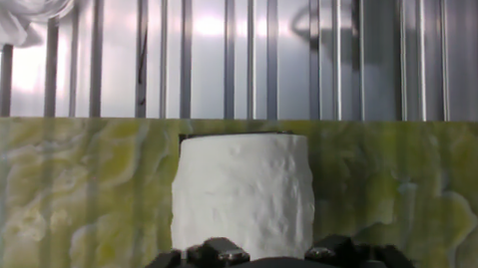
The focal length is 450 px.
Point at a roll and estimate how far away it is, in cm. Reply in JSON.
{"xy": [240, 186], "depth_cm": 29.1}
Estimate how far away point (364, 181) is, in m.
0.411
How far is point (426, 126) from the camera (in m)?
0.418
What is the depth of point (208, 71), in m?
0.415
